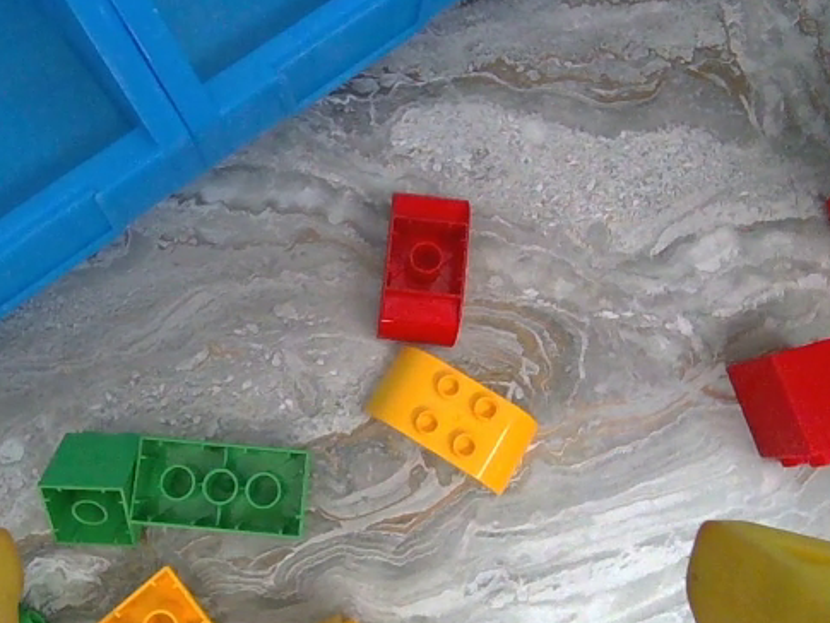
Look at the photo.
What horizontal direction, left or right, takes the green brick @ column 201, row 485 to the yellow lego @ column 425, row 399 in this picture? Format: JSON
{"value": "right"}
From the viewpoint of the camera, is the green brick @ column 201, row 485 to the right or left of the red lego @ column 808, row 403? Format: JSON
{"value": "left"}
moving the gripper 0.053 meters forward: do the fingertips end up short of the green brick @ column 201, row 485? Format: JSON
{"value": true}
